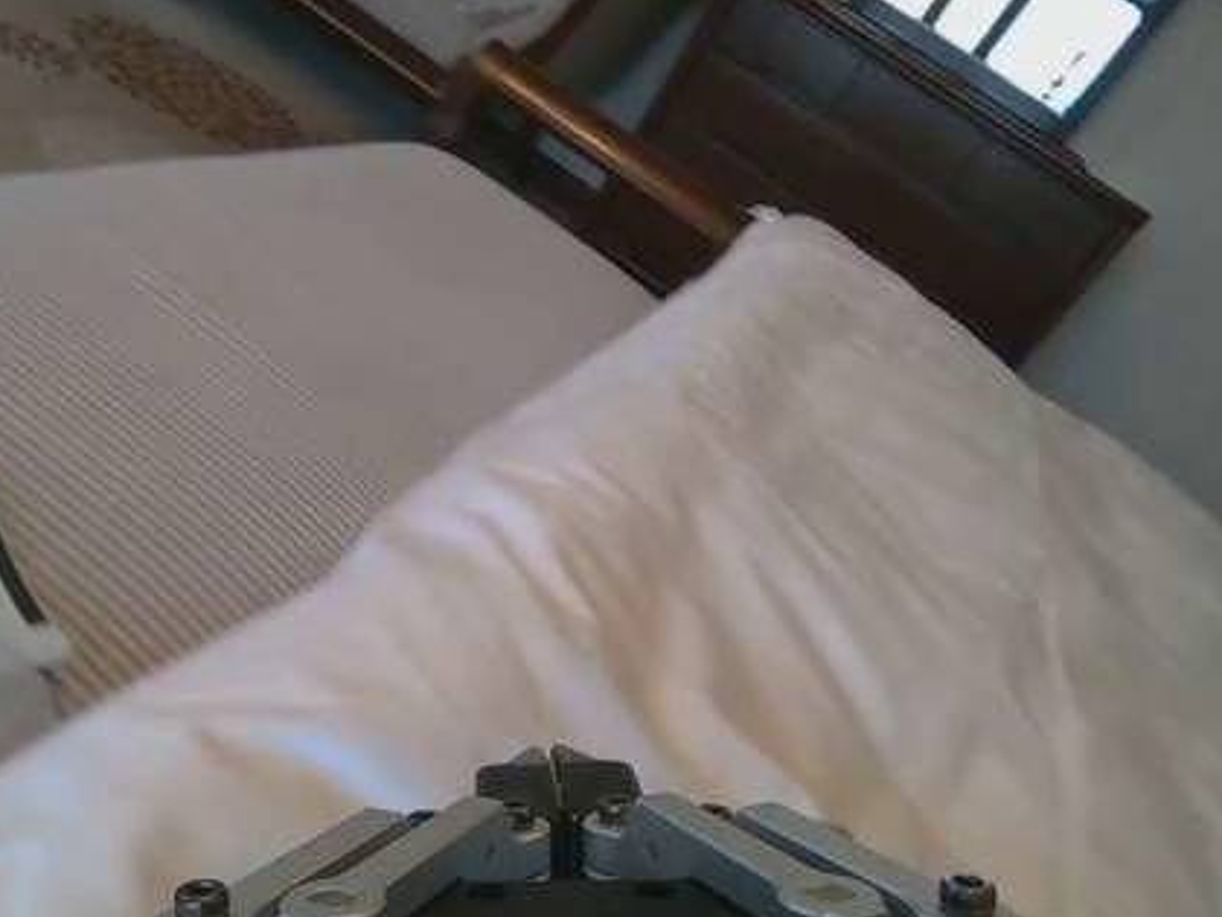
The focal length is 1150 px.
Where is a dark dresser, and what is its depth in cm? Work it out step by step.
Pixel: (792, 103)
Endpoints: (692, 41), (1081, 288)
Span in the image = sqrt((1081 - 692)^2 + (288 - 41)^2) = 461 px
Actual span: about 111.2 cm
Distance = focal length * actual span / span in the image = 1150 * 111.2 / 461 = 277.4 cm
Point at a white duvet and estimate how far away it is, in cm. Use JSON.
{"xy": [787, 554], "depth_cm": 58.3}
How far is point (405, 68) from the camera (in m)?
2.851
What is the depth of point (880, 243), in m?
2.845
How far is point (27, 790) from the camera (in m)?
0.286
